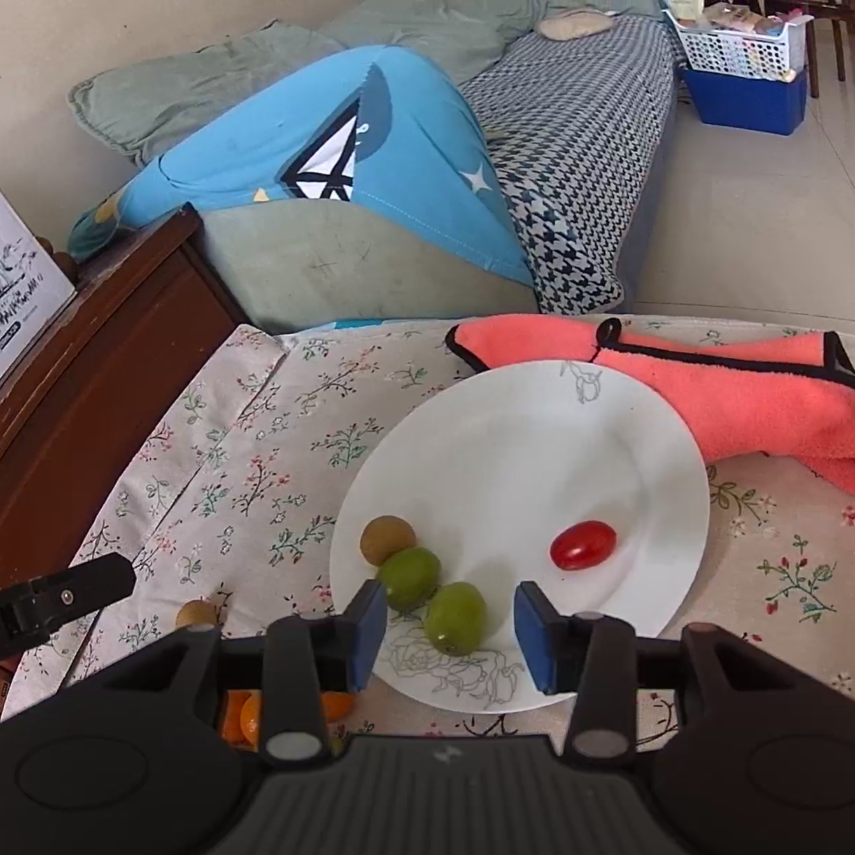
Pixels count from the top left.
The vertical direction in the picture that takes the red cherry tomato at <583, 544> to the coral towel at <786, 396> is up.
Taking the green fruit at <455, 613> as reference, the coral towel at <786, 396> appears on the right side in the photo.
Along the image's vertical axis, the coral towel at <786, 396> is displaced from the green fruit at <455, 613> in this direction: up.
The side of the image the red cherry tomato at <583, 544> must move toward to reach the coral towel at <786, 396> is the right.
